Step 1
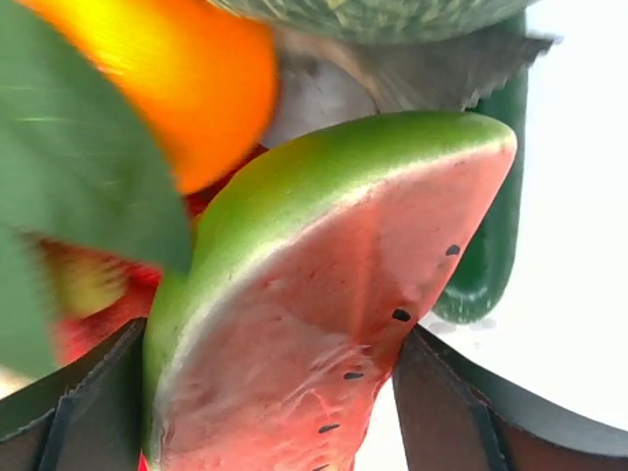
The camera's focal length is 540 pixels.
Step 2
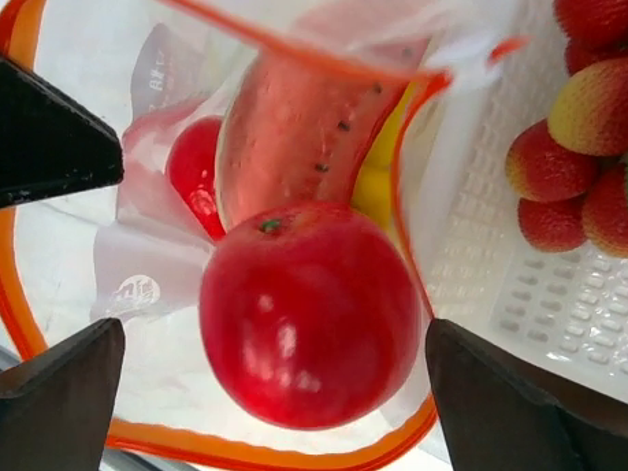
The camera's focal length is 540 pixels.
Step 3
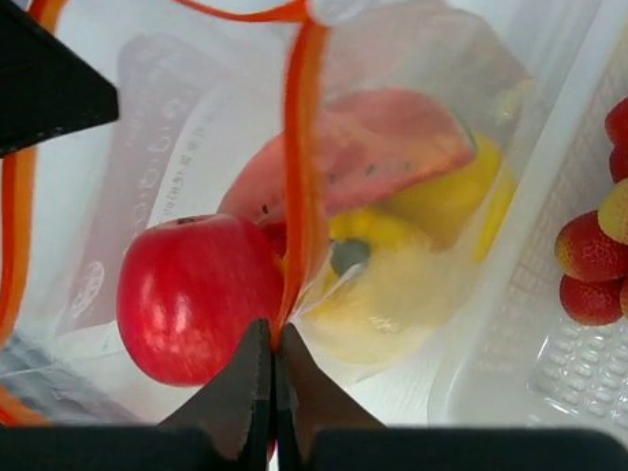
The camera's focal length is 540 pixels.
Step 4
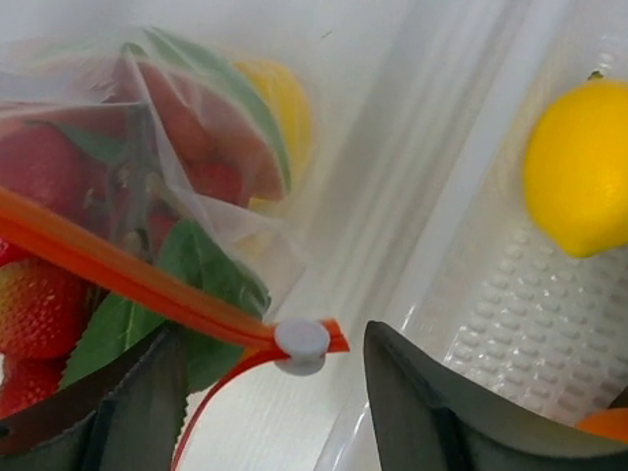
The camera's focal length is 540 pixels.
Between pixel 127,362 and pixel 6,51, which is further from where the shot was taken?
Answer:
Pixel 6,51
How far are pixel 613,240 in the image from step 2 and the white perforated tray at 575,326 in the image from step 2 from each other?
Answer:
0.083 m
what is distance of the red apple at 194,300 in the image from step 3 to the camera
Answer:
0.171 m
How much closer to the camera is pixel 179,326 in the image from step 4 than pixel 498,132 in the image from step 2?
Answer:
0.110 m
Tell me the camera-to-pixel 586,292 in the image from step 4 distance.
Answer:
0.316 m
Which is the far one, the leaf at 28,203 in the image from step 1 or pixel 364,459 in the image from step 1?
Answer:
Pixel 364,459 in the image from step 1
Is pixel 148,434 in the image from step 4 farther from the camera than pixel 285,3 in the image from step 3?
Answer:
Nope
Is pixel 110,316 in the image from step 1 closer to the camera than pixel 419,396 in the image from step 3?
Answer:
Yep
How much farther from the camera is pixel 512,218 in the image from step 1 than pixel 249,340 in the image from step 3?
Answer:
0.057 m
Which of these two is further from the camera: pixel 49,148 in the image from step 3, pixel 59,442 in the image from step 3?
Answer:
Pixel 49,148 in the image from step 3
